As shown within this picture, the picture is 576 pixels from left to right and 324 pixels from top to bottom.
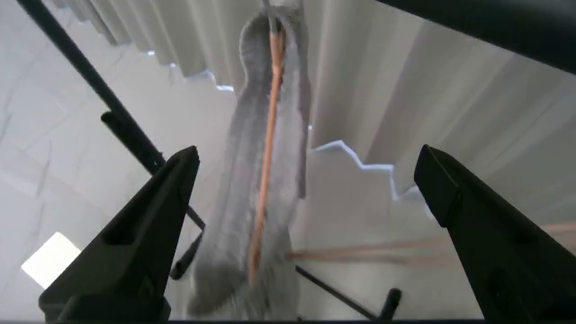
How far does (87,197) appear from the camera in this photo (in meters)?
1.21

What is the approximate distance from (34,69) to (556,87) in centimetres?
217.6

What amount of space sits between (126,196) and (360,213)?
38.42 inches

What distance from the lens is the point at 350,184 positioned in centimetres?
123.2

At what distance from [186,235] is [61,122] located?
2.861 feet

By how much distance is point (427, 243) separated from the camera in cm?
111.3

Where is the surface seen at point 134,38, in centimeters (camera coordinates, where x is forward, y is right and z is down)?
(151.3, -79.8, -63.4)

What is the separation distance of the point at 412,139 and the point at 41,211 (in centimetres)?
146.9

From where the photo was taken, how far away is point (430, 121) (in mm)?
892

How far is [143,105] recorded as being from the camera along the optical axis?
1.44 meters

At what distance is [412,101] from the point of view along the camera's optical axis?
0.88m

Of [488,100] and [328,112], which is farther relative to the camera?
[328,112]

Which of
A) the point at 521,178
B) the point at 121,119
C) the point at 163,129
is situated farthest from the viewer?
the point at 163,129

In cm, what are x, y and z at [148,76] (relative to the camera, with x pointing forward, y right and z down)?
(152.4, -72.5, -43.4)

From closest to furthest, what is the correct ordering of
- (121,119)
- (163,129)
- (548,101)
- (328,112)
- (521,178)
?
(121,119), (548,101), (521,178), (328,112), (163,129)

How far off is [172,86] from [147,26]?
0.959ft

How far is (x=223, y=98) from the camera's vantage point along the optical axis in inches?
57.15

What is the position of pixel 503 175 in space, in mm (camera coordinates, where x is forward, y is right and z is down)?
(892, 673, 52)

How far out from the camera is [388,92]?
891 millimetres

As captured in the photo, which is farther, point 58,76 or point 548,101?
point 58,76

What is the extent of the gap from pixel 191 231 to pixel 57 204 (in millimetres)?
579

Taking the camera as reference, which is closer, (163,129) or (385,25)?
(385,25)

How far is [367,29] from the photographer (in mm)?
789
